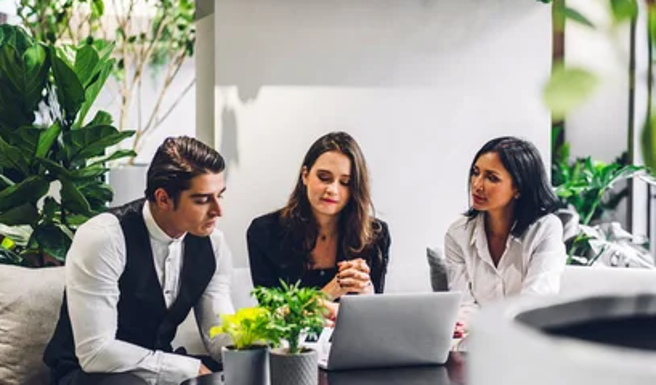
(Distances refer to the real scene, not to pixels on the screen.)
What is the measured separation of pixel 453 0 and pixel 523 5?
334 mm

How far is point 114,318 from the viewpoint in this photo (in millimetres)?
3657

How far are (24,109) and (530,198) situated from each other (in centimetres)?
194

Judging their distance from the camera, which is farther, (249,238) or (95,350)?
(249,238)

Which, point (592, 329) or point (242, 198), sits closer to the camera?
point (592, 329)

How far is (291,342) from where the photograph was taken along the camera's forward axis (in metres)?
3.10

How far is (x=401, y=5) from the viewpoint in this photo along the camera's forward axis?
514 cm

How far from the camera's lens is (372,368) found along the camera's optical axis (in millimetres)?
3454

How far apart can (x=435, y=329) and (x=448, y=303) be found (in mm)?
114

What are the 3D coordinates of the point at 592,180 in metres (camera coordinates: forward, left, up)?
(6.43, -1.43, 0.07)

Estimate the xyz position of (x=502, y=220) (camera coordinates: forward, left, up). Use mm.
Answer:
(4490, -659, -106)

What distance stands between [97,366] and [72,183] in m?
1.12

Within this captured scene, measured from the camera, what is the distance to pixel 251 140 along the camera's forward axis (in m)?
4.93

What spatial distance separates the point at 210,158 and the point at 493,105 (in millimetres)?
1910

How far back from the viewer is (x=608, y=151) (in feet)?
23.6

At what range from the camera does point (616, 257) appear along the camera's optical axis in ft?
20.1

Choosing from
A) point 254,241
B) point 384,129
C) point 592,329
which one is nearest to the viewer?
point 592,329

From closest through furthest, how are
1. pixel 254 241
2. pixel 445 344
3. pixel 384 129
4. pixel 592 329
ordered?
pixel 592 329 → pixel 445 344 → pixel 254 241 → pixel 384 129

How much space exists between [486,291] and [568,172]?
2.51 metres

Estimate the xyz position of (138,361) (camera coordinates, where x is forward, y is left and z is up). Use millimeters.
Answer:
(3672, 576, -516)

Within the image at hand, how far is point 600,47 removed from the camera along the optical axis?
7.35 meters

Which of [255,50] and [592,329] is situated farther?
[255,50]

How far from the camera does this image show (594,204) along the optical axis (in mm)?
6331
